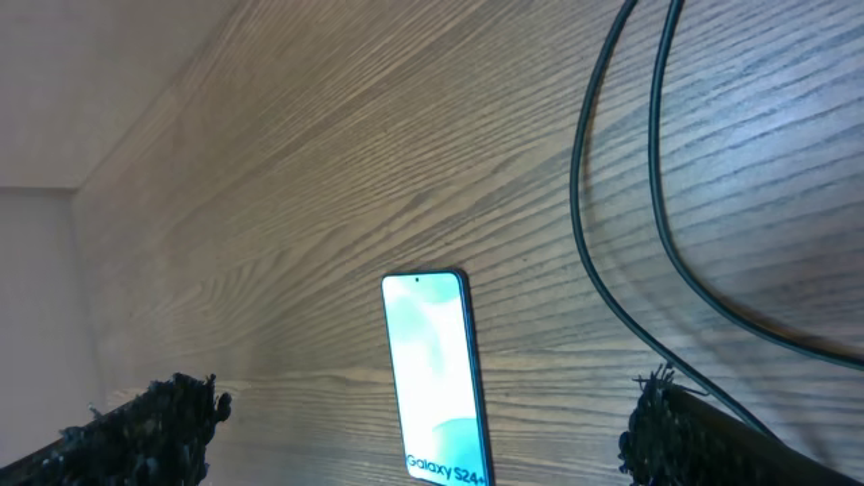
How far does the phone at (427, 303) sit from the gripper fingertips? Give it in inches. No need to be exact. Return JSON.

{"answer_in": 9}

